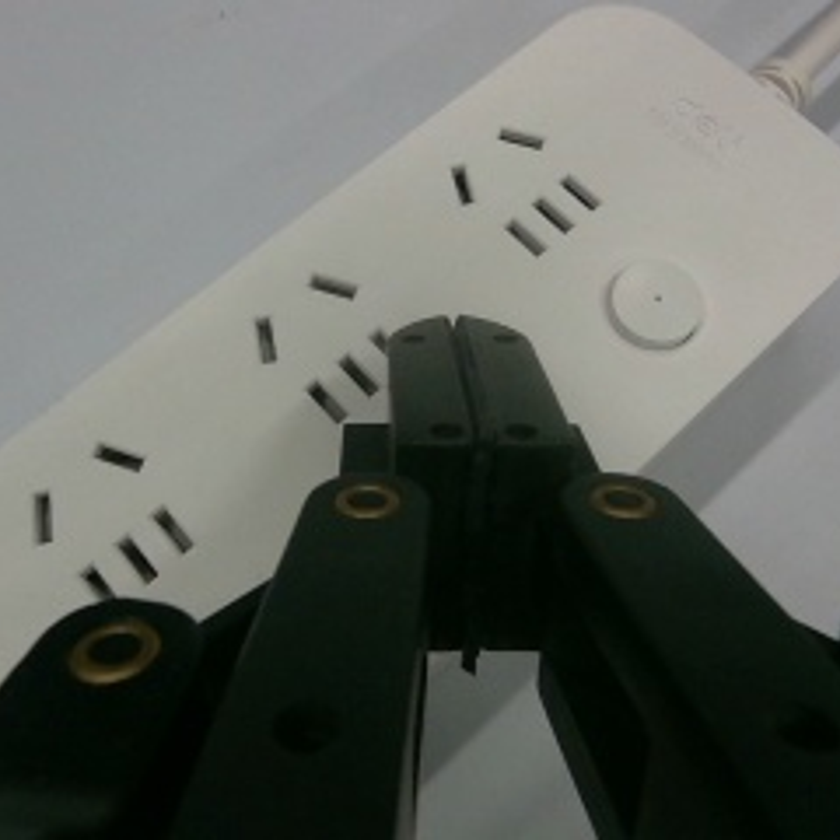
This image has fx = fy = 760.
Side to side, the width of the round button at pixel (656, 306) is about 1.4 cm.
